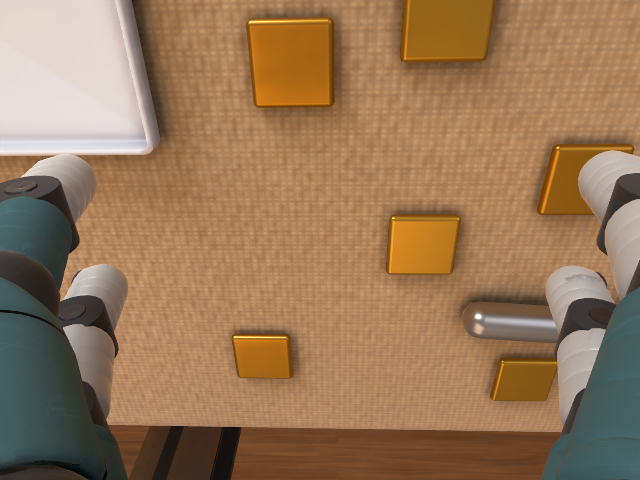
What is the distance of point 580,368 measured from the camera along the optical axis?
0.344 ft

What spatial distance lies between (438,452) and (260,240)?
1.504 metres

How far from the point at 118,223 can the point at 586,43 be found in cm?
25.9

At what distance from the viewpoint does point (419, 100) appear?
0.733 ft

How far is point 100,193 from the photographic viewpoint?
0.256 metres

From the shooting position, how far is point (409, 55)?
0.207 meters

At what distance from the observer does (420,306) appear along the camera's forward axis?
0.290 meters

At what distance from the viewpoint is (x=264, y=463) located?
1588 millimetres

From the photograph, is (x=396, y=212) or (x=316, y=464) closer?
(x=396, y=212)

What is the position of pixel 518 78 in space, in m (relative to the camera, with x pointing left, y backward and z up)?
(-0.094, -0.217, 0.077)

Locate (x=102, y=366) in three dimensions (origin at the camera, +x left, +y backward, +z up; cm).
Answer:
(5.3, -11.2, -3.1)

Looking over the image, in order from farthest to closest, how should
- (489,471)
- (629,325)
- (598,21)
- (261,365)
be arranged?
(489,471)
(261,365)
(598,21)
(629,325)

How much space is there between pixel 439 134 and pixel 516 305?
0.392ft

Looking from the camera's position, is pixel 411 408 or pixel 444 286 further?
pixel 411 408

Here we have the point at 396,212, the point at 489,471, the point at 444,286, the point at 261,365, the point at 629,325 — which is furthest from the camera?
the point at 489,471

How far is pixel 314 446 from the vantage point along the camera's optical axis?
1529 mm

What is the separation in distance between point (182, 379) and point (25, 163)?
0.177 meters

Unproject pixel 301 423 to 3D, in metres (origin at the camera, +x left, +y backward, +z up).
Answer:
(0.014, -0.354, -0.142)

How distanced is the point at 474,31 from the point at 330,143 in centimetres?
8.3

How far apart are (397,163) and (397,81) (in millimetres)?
42

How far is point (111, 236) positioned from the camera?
27.1cm

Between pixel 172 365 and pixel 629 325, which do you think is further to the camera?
pixel 172 365

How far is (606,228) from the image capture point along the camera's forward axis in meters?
0.099
